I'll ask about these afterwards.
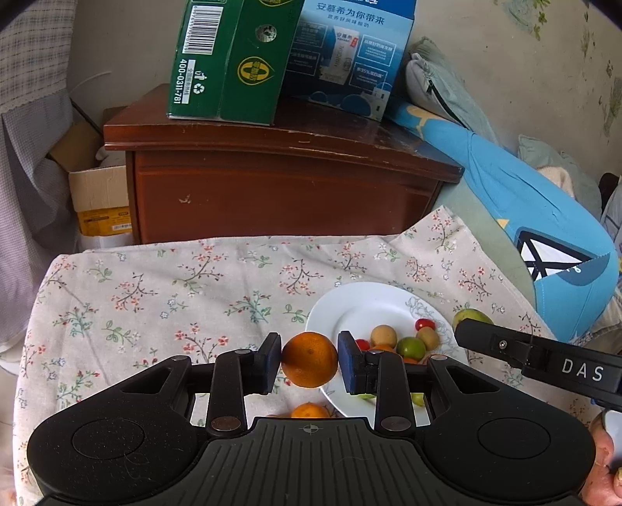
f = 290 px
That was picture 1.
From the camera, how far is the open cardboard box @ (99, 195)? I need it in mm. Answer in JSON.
{"answer_mm": 373}

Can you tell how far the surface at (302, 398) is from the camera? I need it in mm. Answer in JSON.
{"answer_mm": 251}

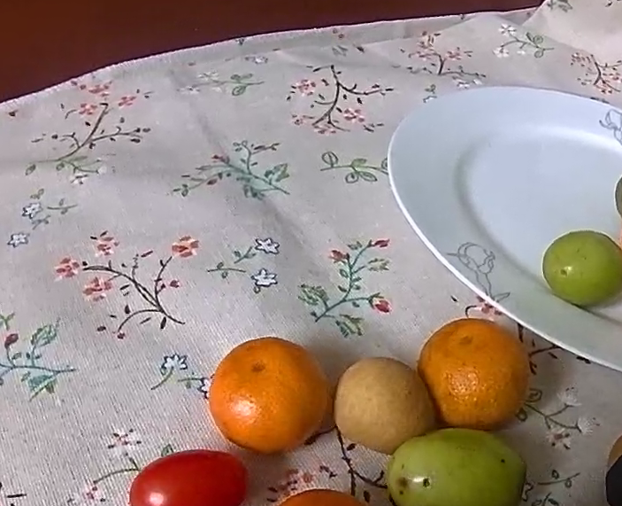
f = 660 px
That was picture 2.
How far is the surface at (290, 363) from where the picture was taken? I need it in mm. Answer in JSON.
{"answer_mm": 177}

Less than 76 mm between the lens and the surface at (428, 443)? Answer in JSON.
{"answer": false}

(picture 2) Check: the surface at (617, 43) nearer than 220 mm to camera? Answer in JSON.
{"answer": false}

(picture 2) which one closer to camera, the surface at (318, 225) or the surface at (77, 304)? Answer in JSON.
{"answer": "surface at (77, 304)"}

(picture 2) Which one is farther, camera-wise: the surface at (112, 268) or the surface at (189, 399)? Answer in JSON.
{"answer": "surface at (112, 268)"}

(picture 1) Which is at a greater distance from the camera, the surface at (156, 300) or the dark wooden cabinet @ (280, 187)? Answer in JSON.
{"answer": "dark wooden cabinet @ (280, 187)"}

